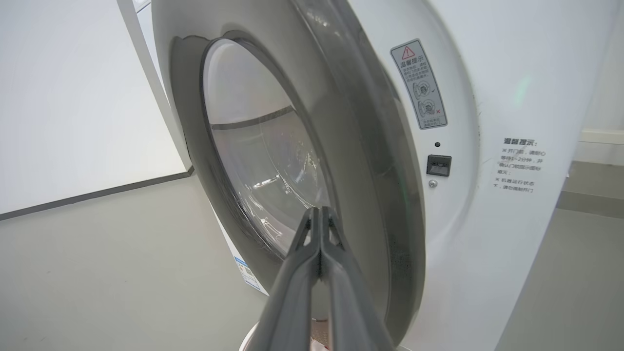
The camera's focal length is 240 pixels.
1. Determine whether point [471, 207] is located at a distance greater than 50 centimetres from the camera. (yes/no)
No
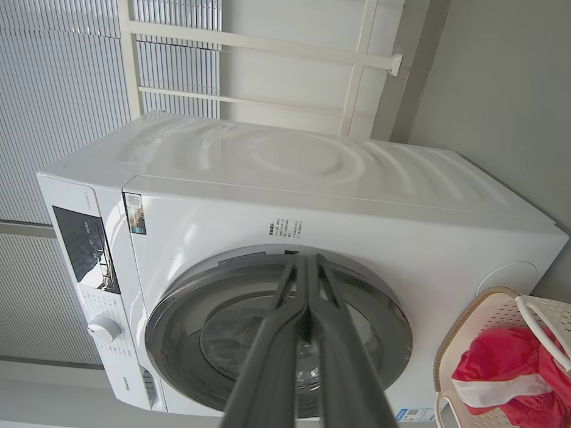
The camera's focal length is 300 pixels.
2. Determine whether point [225, 11] is located at a distance greater than 60 centimetres from the camera. (yes/no)
Yes
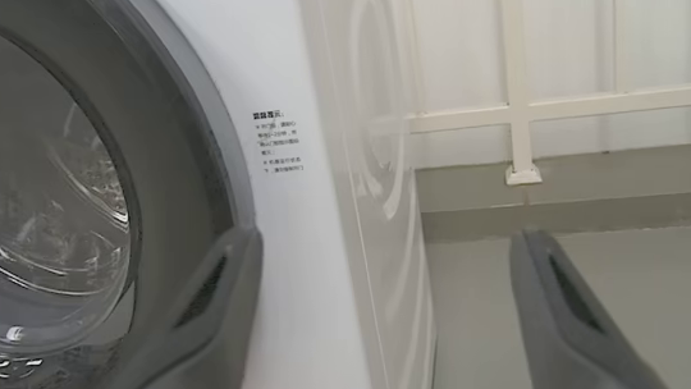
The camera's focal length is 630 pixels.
3. Determine whether point [214, 197] is located at a distance greater than 20 centimetres from the camera. (yes/no)
Yes
